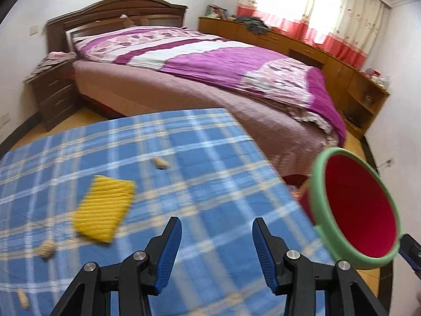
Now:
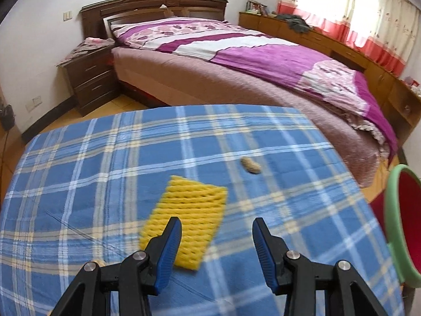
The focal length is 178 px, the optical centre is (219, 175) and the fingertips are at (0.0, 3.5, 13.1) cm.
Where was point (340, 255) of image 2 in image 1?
[241, 236]
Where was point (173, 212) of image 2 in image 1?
[93, 201]
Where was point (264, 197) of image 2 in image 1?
[167, 187]
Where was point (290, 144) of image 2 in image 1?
[202, 141]
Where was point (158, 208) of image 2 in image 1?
[84, 199]
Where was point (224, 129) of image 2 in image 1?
[145, 135]
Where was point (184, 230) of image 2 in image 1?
[100, 213]
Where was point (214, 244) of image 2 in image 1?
[125, 224]
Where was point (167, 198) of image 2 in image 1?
[91, 191]
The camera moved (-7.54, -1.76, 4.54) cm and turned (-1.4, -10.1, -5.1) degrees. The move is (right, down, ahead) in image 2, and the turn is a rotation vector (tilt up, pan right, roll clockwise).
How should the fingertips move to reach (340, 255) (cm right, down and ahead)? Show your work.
In image 1: (241, 236)
Lens distortion: too large to triangulate
Estimated depth ≈ 14.6 cm
Right of the camera ≈ 13.1 cm
Down from the camera ≈ 8.7 cm
Offset = (right, down, depth) - fingertips = (13.1, 8.7, 14.6) - (0.0, 3.5, 13.1) = (13.1, 5.2, 1.5) cm
Is that point where the fingertips would close? no
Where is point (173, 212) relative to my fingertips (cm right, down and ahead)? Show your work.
In image 1: (93, 201)
Lens distortion: too large to triangulate
Estimated depth ≈ 14.8 cm
Right of the camera = (x - centre x) · depth / focal length = (173 - 219) · 14.8 / 178 = -3.8 cm
Down from the camera = (y - centre y) · depth / focal length = (212 - 175) · 14.8 / 178 = 3.1 cm
Offset = (right, down, depth) - fingertips = (-3.8, 3.1, 14.8) - (0.0, 3.5, 13.1) = (-3.8, -0.4, 1.7) cm
Is that point where the fingertips would close? no
